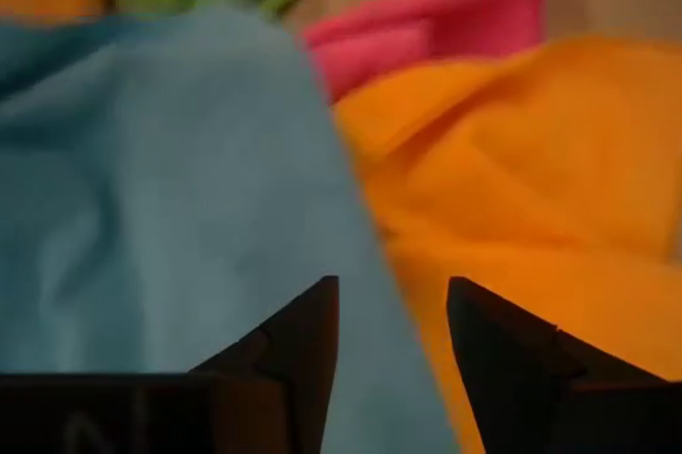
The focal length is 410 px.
What's the sideways correction so the jaws line up with the soft blue microfiber towel at (158, 206)? Round it. Spell it out.

left: ten centimetres

Measure how far the orange towel at (522, 160) sits above or below the gripper's centerline in the wrist view. Round it. Spell it out.

up: two centimetres

From the tips of the fingers, how far forward along the approach axis is the orange towel at (522, 160)? Round it. Spell it out.

ten centimetres

Is the orange towel at (522, 160) leftward or rightward of the gripper?

right

Advance the TCP 4 centimetres along its approach direction: would it remain short of the soft blue microfiber towel at (158, 206)? Reply YES or NO.

YES

